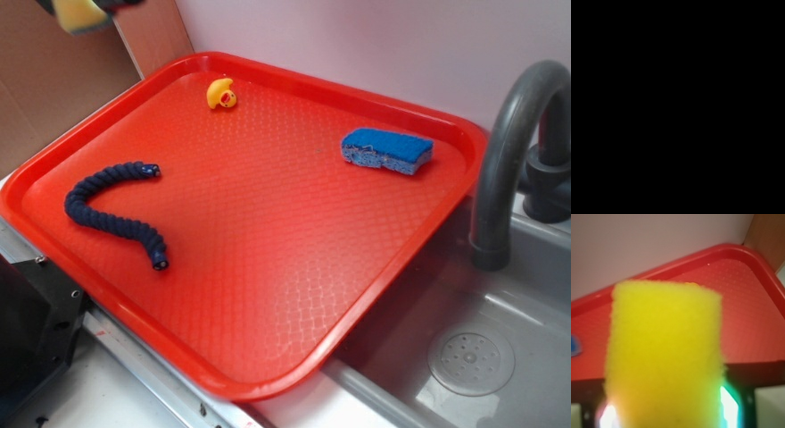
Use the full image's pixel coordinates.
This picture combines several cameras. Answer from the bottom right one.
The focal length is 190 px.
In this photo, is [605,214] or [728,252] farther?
[728,252]

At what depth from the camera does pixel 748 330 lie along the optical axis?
249 mm

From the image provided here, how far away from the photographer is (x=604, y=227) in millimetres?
185

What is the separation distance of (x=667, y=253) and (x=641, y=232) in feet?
0.179

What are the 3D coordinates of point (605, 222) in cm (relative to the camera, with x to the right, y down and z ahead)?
(-7.5, -10.2, 18.0)

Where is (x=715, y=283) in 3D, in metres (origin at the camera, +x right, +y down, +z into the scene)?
(0.055, -0.055, 0.272)

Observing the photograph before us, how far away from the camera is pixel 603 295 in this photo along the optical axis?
0.855 feet

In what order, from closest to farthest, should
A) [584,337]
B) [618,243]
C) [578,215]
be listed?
[578,215]
[618,243]
[584,337]

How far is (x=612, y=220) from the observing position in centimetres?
18.1

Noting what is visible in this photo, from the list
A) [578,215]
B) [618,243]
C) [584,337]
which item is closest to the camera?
[578,215]

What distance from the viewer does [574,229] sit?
0.173 metres

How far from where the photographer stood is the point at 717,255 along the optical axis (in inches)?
10.90

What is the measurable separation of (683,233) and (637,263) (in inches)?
2.90

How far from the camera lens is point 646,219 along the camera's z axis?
19.6cm

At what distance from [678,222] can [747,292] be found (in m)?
0.135

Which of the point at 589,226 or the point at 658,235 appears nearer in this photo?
the point at 589,226

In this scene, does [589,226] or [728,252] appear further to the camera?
[728,252]

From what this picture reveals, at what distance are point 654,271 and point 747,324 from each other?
0.493ft

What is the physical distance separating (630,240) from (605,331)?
0.129 m

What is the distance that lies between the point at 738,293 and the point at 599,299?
201mm

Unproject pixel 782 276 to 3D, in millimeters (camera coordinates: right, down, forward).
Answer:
(156, -66, 274)

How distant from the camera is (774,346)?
0.241 m

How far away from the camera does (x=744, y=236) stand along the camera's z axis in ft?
0.923
